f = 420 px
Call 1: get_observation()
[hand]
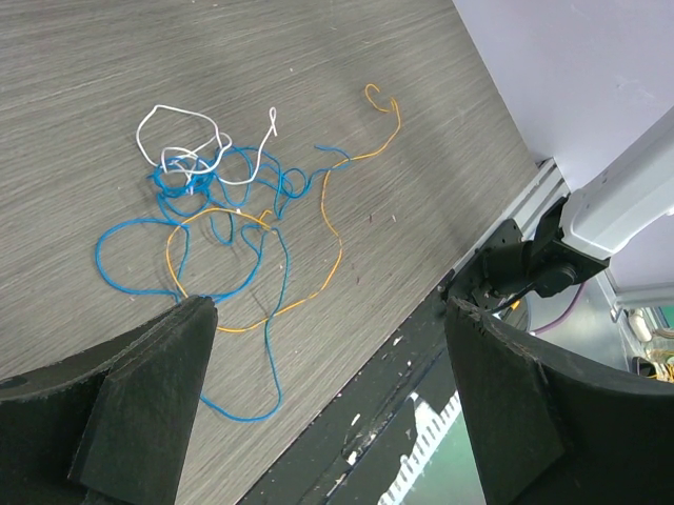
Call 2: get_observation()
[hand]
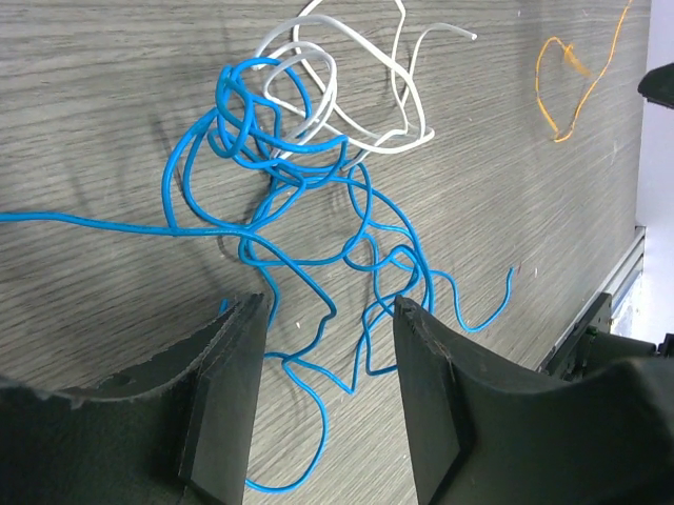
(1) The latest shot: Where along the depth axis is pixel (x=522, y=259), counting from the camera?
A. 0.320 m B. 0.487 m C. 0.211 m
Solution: A.
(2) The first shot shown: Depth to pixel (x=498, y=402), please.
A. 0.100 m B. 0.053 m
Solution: A.
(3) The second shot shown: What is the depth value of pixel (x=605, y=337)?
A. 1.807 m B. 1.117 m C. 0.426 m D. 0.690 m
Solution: C.
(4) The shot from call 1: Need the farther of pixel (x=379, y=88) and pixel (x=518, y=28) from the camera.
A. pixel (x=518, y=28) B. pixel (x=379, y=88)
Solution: A.
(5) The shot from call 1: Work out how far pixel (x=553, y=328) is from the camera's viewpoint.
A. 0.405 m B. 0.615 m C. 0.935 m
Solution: B.
